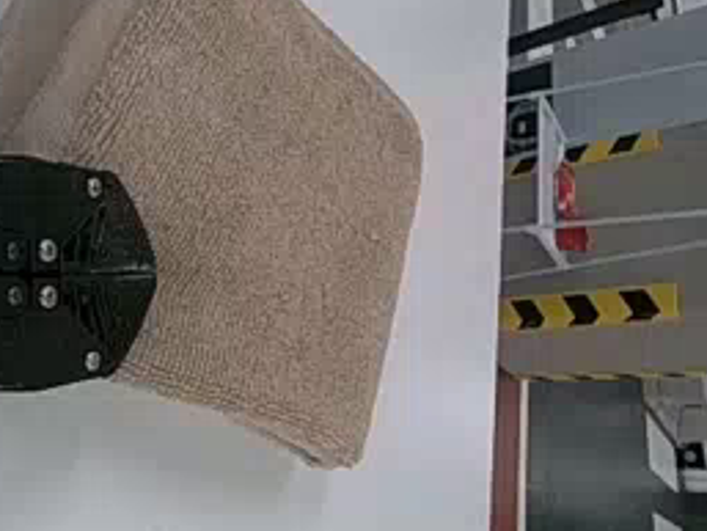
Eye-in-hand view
How far from the camera would you say the towel seen at [284, 202] is? Answer in a sentence.
Answer:
Along the camera's viewing axis, the towel seen at [284, 202] is 9.5 inches out.
What's farther from the viewpoint: the point at [359, 433] or the point at [474, 504]? Answer in a sentence.
Answer:
In this photo, of the point at [359, 433] and the point at [474, 504], the more distant one is the point at [474, 504].
At what distance from the camera does the point at [491, 367] appear? Answer in a sentence.
Answer:
The estimated depth of the point at [491, 367] from the camera is 19.2 inches.
What depth does the camera see the point at [625, 169] at? Answer in a sentence.
Answer:
The point at [625, 169] is at a depth of 86.2 inches.
Judge whether the point at [617, 169] lies more than 60 inches away from the camera. Answer yes or no.
Answer:
Yes.
Along the viewing direction, how far away is the point at [433, 105]? Answer in a sentence.
Answer:
From where the picture was taken, the point at [433, 105] is about 18.2 inches away.
Now find how far the point at [592, 507] is from the point at [625, 169]. Answer in a sentence.
Answer:
Measured point to point, the point at [625, 169] and the point at [592, 507] are 102.3 inches apart.
